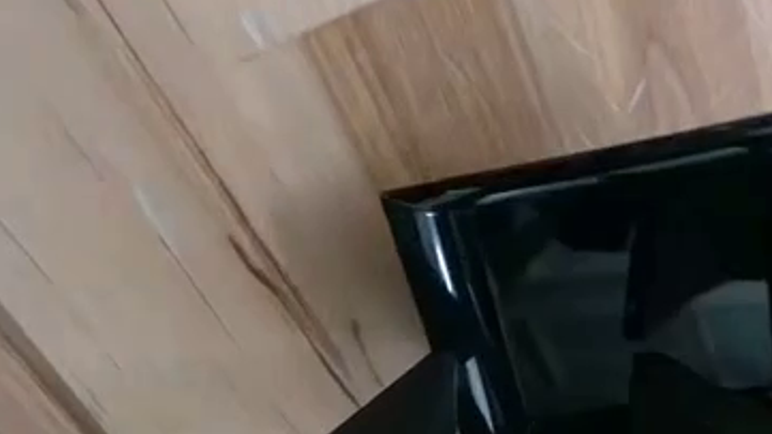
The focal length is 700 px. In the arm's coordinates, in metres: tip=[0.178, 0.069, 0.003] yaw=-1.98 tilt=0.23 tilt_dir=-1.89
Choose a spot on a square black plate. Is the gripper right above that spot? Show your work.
Square black plate: at (649, 302)
Going straight down, the gripper lands at: (528, 345)
Gap right in the picture ~ 0.021 m
Gap up in the picture ~ 0.008 m
Picture right, in the arm's axes = (cos(yaw), sin(yaw)) = (cos(-1.98), sin(-1.98)) = (-0.398, -0.917)
Picture up, in the arm's axes = (-sin(yaw), cos(yaw)) = (0.917, -0.398)
Move = gap right * picture right + gap up * picture up = 0.021 * (-0.398, -0.917) + 0.008 * (0.917, -0.398) = (-0.001, -0.022) m
Target = tip + move = (0.178, 0.069) + (-0.001, -0.022) = (0.177, 0.047) m
Length of the move = sqrt((-0.001)**2 + (-0.022)**2) = 0.022 m
Lined up (within 0.02 m)? 0.022 >= 0.02, so no
